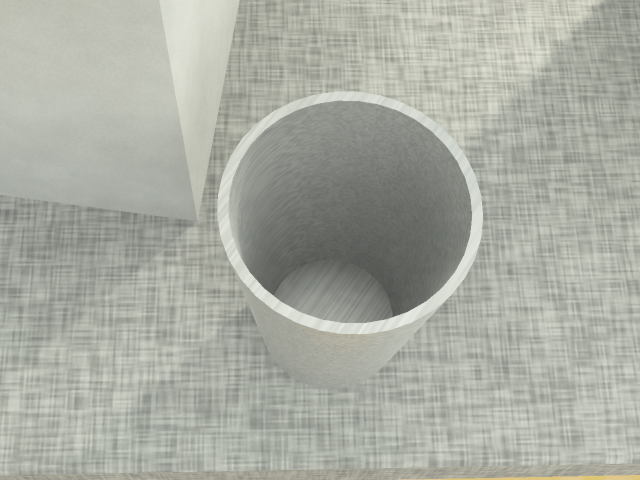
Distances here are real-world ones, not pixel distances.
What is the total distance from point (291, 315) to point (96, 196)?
0.447ft

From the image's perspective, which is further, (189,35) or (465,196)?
(189,35)

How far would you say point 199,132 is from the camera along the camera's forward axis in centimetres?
34.9

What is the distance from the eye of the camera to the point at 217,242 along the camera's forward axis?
1.221 ft

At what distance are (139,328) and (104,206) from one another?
0.162ft

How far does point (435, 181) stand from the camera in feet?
0.960

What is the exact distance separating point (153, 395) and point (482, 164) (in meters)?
0.154

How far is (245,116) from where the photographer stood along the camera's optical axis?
1.290ft

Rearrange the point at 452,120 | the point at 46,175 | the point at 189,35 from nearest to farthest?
the point at 189,35
the point at 46,175
the point at 452,120

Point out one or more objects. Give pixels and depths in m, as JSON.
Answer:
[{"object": "cup", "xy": [347, 230], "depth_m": 0.347}]

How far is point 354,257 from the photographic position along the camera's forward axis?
36.2 centimetres

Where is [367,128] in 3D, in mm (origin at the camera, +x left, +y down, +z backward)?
(-14, -33, -293)

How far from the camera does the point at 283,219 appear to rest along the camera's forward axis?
0.327 m

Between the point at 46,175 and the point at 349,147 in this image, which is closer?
the point at 349,147

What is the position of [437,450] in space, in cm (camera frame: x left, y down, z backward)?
(-4.1, 7.3, -34.6)

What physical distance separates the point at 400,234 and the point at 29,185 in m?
0.138

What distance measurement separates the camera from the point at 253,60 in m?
0.403

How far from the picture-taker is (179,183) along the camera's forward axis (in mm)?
346
